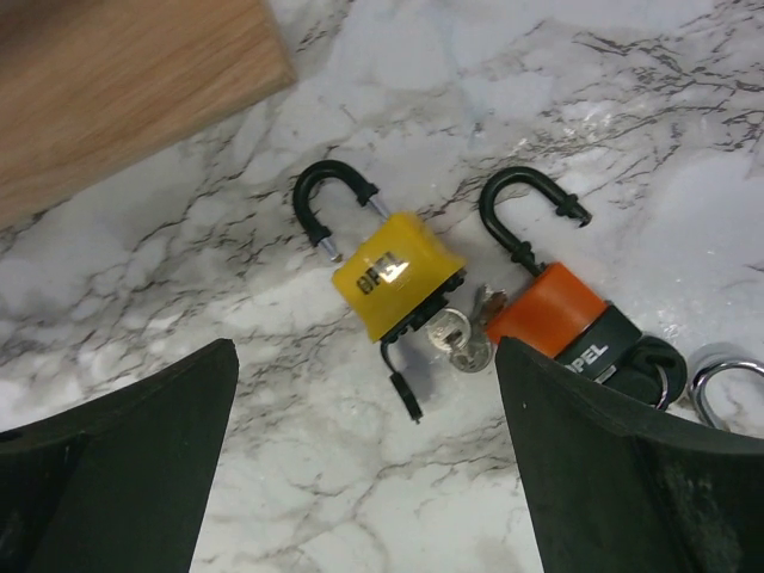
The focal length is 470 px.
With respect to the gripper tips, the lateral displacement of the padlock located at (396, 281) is 11 mm right.
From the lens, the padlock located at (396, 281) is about 185 mm away.
